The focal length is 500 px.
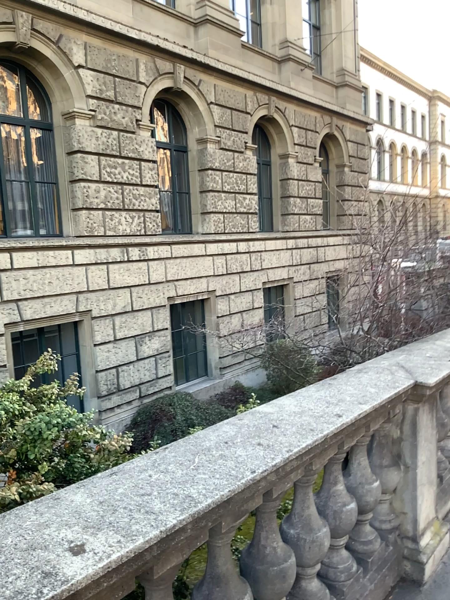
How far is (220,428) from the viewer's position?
1614mm

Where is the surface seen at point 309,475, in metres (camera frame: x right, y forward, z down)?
(0.32, 1.88, 0.69)

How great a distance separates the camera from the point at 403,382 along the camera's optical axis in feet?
6.85

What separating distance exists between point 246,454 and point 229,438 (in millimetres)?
124

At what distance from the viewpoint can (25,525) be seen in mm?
1042

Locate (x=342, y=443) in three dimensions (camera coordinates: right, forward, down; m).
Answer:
(0.50, 2.09, 0.63)

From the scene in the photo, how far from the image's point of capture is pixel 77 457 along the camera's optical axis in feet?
6.72

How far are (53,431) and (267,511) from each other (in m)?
0.88

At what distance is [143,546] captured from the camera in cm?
102

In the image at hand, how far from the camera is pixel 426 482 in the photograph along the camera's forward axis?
254 centimetres

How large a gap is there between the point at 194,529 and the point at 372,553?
1.39 metres

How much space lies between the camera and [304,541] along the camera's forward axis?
6.15ft

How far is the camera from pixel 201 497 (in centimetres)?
119

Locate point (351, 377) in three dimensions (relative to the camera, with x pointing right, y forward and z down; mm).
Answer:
(602, 2338, 396)

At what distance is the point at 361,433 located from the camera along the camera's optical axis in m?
2.20
